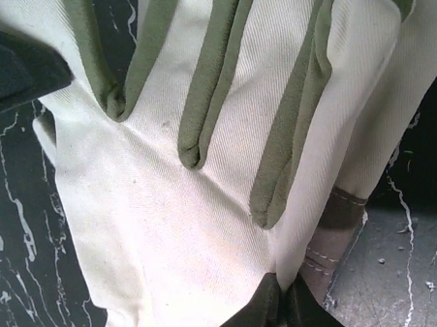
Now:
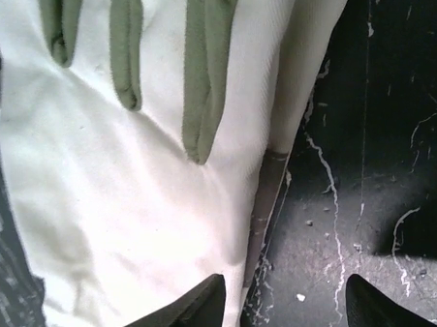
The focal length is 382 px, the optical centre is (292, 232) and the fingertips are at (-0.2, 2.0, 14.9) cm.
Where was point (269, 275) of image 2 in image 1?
[331, 312]
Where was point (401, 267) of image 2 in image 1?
out of view
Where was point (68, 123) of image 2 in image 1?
[122, 176]
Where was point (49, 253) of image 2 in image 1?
[109, 290]
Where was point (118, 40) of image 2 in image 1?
[196, 101]
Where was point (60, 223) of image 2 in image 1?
[118, 265]
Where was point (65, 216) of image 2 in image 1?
[122, 258]
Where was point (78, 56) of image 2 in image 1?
[138, 112]
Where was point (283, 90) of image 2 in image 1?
[371, 142]
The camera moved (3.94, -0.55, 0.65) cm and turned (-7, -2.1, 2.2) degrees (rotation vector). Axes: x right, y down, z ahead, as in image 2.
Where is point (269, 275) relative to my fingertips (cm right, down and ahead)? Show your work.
In image 1: (331, 312)
Lens distortion: small
Corrected for the turn = (331, 312) rotated by (7, 2.1, -2.2) degrees = (347, 263)
Disparity in x = 347 - 269 = 78 px
Pixels from centre = 347 - 292 = 55 px
Depth = (focal length * move right - pixels from centre * move ahead) / disparity = (382 * 3.94 - 55 * 0.65) / 78 = (1505.08 - 35.75) / 78 = 1469.33 / 78 = 18.8 cm
Right of the camera = (x - centre x) * depth / focal length = (269 - 292) * 18.8 / 382 = -1.1 cm
Down from the camera = (y - centre y) * depth / focal length = (275 - 232) * 18.8 / 382 = 2.1 cm
From the fingertips = (right, down, depth) - fingertips = (-1.1, 2.1, 18.8) - (-0.2, 2.0, 14.9) = (-0.9, 0.1, 3.9) cm
Is that point where the fingertips would close? no
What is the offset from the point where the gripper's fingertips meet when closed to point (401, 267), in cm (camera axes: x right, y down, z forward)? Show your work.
In image 1: out of view, so can't triangulate
Depth ~ 15.4 cm
Right of the camera = (x - centre x) * depth / focal length = (401 - 292) * 15.4 / 382 = 4.4 cm
Down from the camera = (y - centre y) * depth / focal length = (267 - 232) * 15.4 / 382 = 1.4 cm
From the fingertips = (right, down, depth) - fingertips = (4.4, 1.4, 15.4) - (-0.2, 2.0, 14.9) = (4.6, -0.6, 0.5) cm
Is that point where the fingertips would close? maybe
